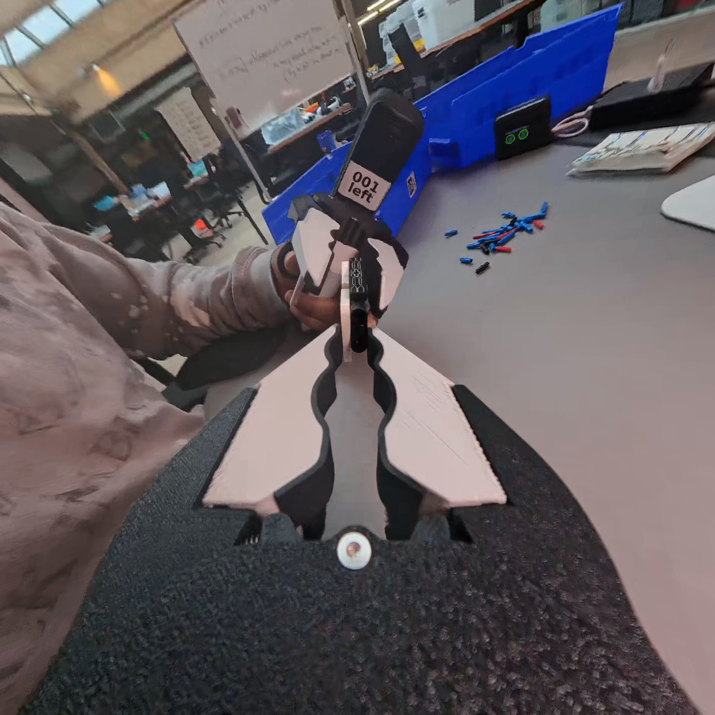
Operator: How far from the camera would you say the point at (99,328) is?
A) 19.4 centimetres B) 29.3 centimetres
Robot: B) 29.3 centimetres
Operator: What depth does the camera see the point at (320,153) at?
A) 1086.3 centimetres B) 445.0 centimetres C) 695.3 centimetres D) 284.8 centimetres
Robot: D) 284.8 centimetres
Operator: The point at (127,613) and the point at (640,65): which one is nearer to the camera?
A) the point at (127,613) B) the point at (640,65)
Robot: A) the point at (127,613)
